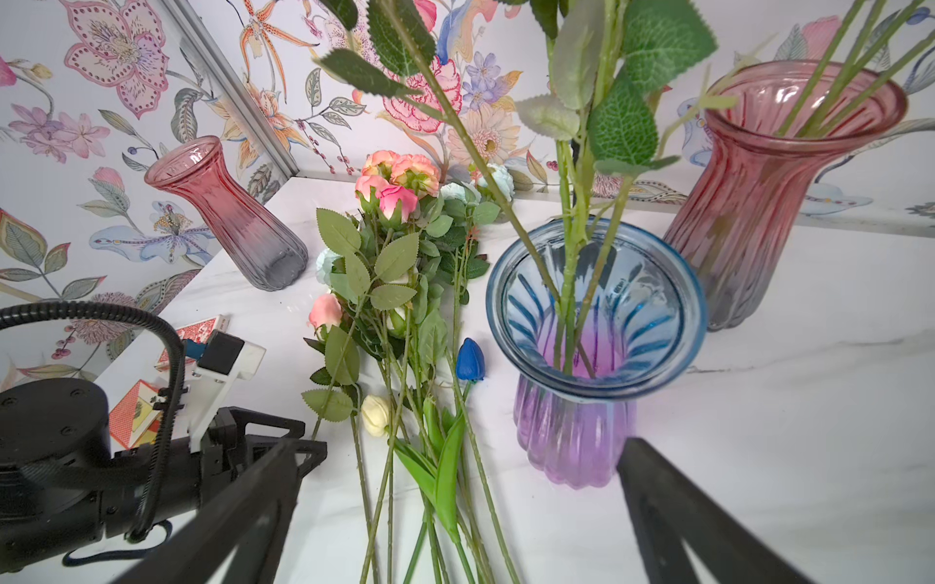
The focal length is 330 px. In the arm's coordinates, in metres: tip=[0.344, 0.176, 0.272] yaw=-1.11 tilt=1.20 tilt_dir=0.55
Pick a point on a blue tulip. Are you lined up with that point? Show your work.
Blue tulip: at (469, 370)
Spot straight below the gripper: (526, 549)
Offset right in the picture ≈ -0.040 m
Offset up in the picture ≈ 0.143 m
Picture right, in the arm's axes = (cos(yaw), sin(yaw)) = (cos(-1.11), sin(-1.11)) = (0.445, -0.896)
Picture up, in the arm's axes = (-sin(yaw), cos(yaw)) = (0.896, 0.445)
Move = offset right * picture right + offset up * picture up = -0.040 * (0.445, -0.896) + 0.143 * (0.896, 0.445) = (0.110, 0.099) m
Target = tip + move = (0.344, 0.176) + (0.110, 0.099) = (0.454, 0.275) m
Length of the move = sqrt(0.110^2 + 0.099^2) = 0.148 m
Lined up (within 0.02 m)? 0.148 >= 0.02, so no
